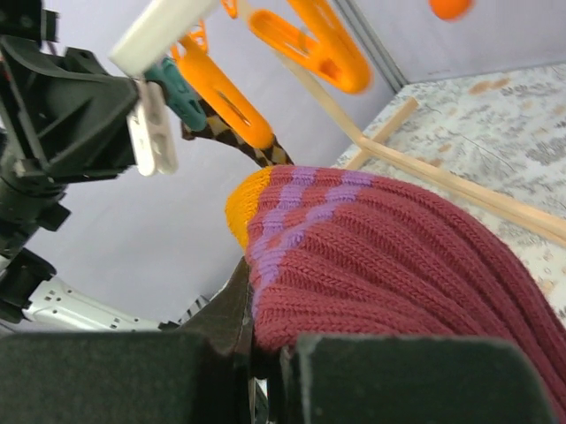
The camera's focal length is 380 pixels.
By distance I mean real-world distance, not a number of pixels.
[request] How far is the spot at (544, 259) to the spot at (62, 78)? Round it.
[reply] Just about 49 cm.
[request] Which of the spot at (544, 259) or the spot at (320, 185) is the shorter distance from the camera?
[reply] The spot at (320, 185) is closer.
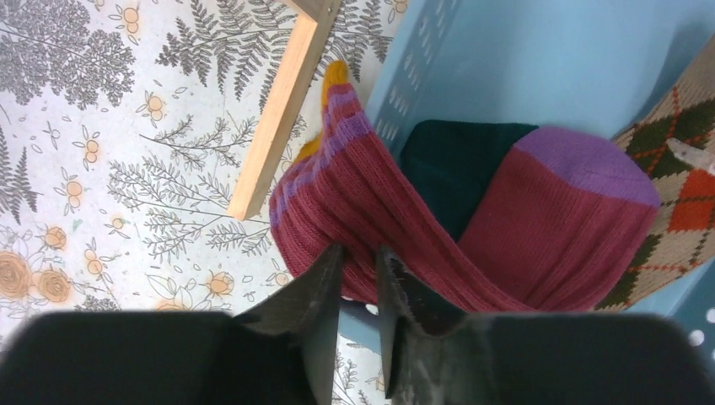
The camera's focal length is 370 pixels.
[request] How far is the spot at (546, 234) to the spot at (623, 170)? Round it.
[reply] Just about 5 cm.
[request] Which of the spot at (306, 257) or the spot at (546, 234) is the shorter distance from the camera?
[reply] The spot at (306, 257) is closer.
